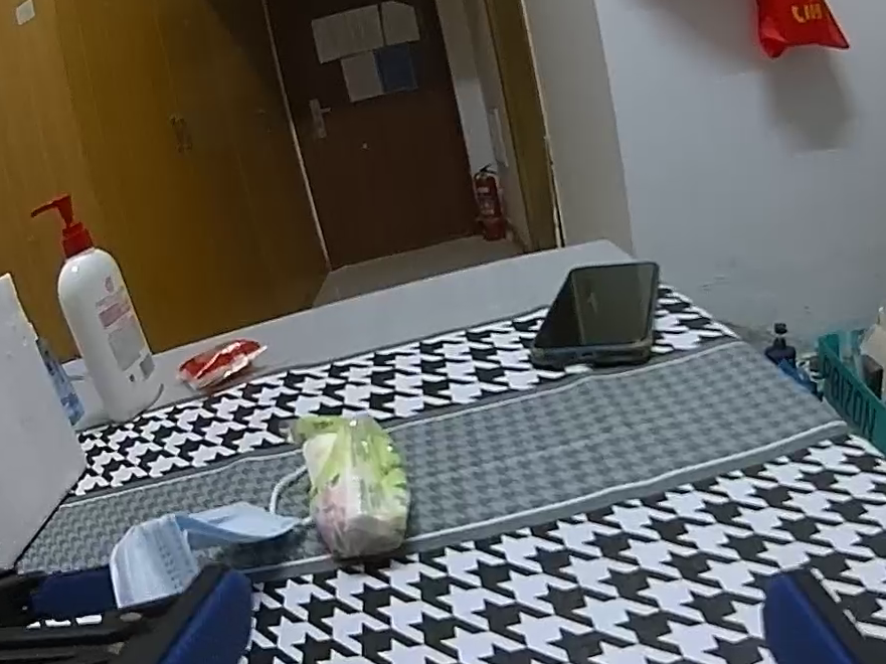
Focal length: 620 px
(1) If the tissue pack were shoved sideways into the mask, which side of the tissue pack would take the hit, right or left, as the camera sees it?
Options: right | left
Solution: left
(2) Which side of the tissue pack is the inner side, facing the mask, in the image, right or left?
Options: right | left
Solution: left
